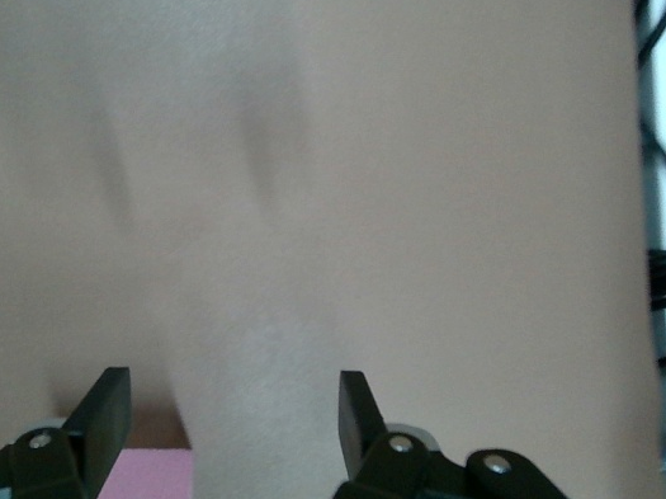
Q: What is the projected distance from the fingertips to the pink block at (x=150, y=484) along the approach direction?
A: About 6.8 centimeters along the axis.
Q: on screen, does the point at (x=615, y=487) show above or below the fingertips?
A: In the photo, the point at (x=615, y=487) is below the fingertips.
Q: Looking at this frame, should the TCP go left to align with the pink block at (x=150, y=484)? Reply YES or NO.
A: YES
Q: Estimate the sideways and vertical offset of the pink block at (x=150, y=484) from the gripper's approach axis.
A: Shift 4.6 centimeters left and 7.3 centimeters down.
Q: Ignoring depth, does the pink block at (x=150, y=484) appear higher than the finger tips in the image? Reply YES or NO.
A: NO.
